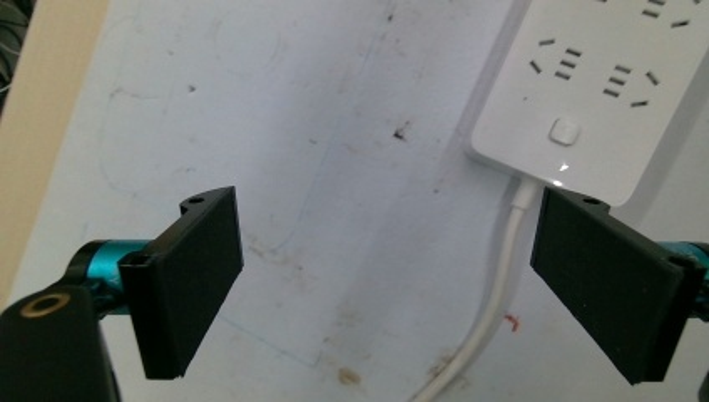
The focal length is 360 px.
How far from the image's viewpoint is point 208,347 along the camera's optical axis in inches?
10.38

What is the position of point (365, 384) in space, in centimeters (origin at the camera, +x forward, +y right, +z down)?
(24.2, 0.7, 12.2)

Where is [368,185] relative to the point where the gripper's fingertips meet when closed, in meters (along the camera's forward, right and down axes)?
(0.126, 0.000, -0.018)

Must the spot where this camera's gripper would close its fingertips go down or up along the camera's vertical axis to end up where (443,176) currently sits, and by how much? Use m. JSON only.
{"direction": "up", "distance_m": 0.023}

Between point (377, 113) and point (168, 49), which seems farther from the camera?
point (168, 49)

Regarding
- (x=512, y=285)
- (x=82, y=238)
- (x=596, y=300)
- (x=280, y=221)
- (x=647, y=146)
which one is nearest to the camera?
(x=596, y=300)

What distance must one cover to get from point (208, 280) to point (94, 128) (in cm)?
26.6

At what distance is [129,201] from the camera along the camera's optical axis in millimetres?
275

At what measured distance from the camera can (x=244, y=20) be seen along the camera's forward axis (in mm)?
253

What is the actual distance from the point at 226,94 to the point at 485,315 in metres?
0.23

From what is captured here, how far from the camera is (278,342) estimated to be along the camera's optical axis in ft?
0.83

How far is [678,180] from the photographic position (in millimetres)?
205

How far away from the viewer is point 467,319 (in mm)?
229

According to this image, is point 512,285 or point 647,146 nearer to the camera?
point 647,146

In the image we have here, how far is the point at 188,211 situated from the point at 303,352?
188 millimetres

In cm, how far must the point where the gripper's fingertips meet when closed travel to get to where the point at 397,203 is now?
12.3

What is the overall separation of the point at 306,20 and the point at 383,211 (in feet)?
0.46

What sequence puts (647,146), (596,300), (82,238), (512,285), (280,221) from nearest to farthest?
(596,300)
(647,146)
(512,285)
(280,221)
(82,238)

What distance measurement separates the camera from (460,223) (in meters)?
0.23

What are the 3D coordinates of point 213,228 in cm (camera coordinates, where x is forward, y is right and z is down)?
(9.2, -3.6, 0.7)

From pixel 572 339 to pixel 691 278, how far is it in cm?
18.4

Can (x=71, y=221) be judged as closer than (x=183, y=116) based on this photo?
No

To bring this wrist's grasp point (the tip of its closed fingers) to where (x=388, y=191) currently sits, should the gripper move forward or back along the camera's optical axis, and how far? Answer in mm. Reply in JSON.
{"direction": "forward", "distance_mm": 123}

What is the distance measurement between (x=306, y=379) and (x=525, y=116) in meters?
0.22

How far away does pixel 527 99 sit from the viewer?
7.57 inches

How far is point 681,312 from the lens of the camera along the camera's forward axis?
65mm

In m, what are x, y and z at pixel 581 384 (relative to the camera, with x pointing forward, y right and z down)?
(0.217, 0.136, 0.110)
